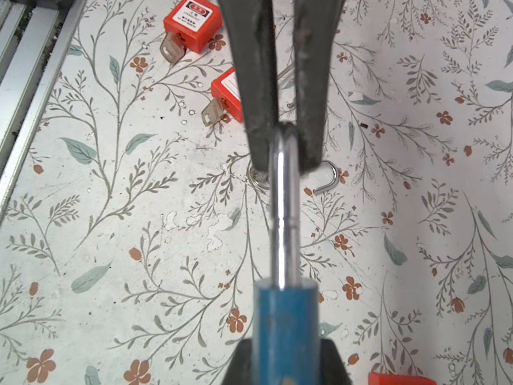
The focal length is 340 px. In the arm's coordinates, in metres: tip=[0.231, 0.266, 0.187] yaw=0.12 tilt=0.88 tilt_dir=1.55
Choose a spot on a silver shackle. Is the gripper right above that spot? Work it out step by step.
Silver shackle: pixel (286, 208)
Going straight down, the gripper lands at: (244, 333)
Gap right in the image: about -0.004 m
Gap up in the image: about 0.030 m
Image right, in the arm's axes = (cos(yaw), sin(yaw)) = (cos(0.12), sin(0.12)) = (0.993, 0.120)
Image up, in the arm's axes = (-sin(yaw), cos(yaw)) = (-0.120, 0.993)
Move = gap right * image right + gap up * image up = -0.004 * (0.993, 0.120) + 0.030 * (-0.120, 0.993) = (-0.008, 0.029) m
Target = tip + move = (0.231, 0.266) + (-0.008, 0.029) = (0.223, 0.295) m
Distance to move = sqrt((-0.008)^2 + 0.029^2) = 0.030 m
Lined up (within 0.02 m)? 0.030 >= 0.02, so no
